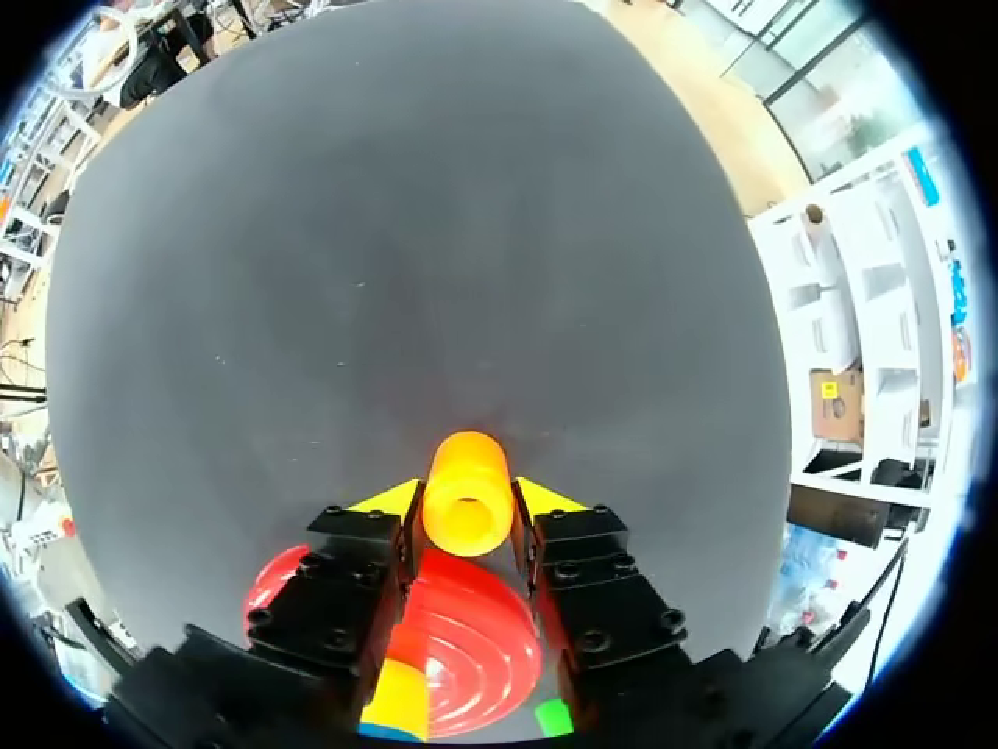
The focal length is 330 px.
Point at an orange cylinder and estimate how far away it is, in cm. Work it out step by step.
Position in the image: (467, 468)
Edge pixels: (424, 493), (512, 493)
Span in the image = 512 - 424 = 88 px
Physical span ≈ 2.7 cm
Depth = focal length * physical span / span in the image = 330 * 2.7 / 88 = 10.1 cm
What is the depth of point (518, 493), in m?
0.101
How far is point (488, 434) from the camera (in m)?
0.146
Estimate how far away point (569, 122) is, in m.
0.160
